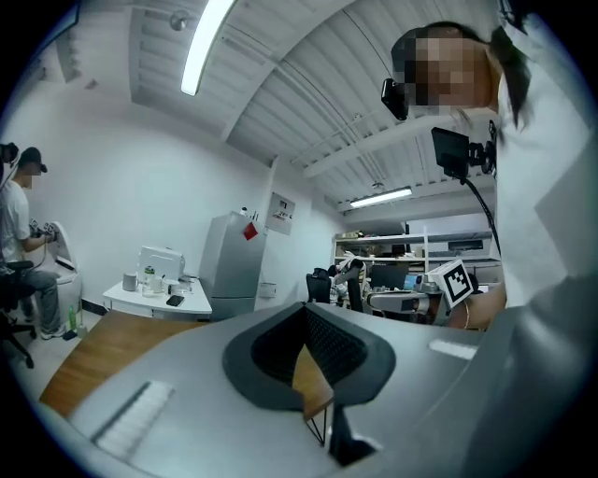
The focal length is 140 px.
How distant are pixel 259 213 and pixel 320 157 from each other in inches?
57.98

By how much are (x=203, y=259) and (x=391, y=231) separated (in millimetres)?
4623

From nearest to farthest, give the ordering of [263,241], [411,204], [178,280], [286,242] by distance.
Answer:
[178,280] < [263,241] < [286,242] < [411,204]

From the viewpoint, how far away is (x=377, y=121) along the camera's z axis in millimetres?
1422

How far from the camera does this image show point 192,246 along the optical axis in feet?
4.941

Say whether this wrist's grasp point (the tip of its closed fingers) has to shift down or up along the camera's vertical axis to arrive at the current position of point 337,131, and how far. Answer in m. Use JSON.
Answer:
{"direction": "up", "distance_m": 1.531}

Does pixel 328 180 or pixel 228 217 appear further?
pixel 328 180

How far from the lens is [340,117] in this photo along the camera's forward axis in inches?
57.87

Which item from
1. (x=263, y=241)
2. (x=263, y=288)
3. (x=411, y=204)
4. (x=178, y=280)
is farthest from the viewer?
(x=411, y=204)

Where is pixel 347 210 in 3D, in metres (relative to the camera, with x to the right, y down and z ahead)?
(1.412, -0.779, 4.134)

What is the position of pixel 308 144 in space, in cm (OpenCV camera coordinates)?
(13.1, -149.6, 205.1)

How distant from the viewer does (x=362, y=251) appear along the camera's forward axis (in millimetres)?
3596

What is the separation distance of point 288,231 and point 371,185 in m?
2.096

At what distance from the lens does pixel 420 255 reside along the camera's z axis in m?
2.071

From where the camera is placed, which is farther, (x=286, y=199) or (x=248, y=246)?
(x=286, y=199)

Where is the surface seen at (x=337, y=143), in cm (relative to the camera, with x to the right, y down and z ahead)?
(58.1, -146.1, 194.2)

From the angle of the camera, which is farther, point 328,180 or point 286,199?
point 328,180

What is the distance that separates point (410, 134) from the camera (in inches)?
50.14

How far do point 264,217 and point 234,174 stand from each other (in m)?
0.854

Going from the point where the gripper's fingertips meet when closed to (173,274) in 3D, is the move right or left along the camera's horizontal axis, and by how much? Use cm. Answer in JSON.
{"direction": "left", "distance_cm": 90.6}

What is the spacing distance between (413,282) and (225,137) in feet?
11.651

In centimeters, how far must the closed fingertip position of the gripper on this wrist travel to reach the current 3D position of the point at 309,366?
53.7

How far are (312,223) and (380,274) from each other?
1703mm

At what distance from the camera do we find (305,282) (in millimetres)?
2591

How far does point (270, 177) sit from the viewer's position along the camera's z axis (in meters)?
2.281

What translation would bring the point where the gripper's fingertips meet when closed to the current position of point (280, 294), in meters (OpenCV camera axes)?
(-0.324, 0.877, 2.013)

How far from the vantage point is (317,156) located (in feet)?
7.564
